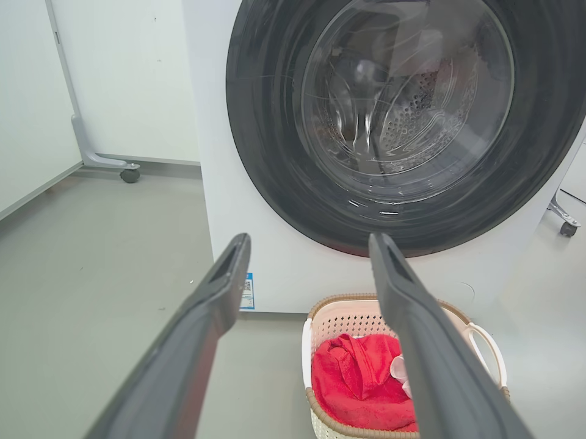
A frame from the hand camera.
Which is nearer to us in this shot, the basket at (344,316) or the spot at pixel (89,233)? The basket at (344,316)
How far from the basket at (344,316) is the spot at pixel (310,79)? Approx. 16.0 in
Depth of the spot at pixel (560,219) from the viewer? Approx. 46.4 in
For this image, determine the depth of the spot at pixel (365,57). Approx. 16.8 in
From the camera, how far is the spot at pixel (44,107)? Approx. 42.3 in
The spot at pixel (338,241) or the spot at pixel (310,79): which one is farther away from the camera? The spot at pixel (338,241)
